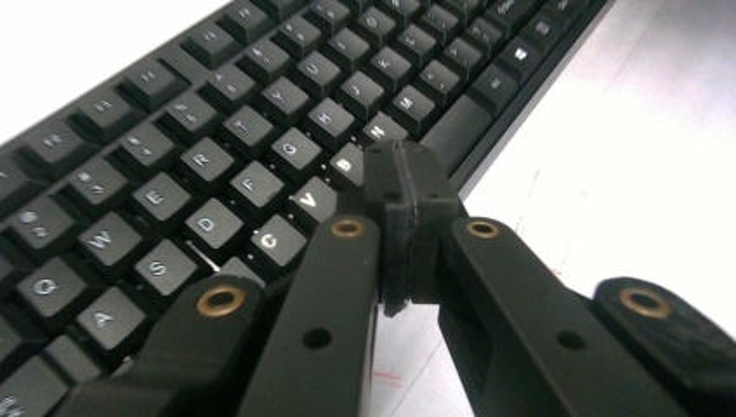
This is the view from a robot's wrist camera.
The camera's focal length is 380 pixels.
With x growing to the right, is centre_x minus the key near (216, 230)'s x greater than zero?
Yes.

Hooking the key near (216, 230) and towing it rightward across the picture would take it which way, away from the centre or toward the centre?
Toward the centre.

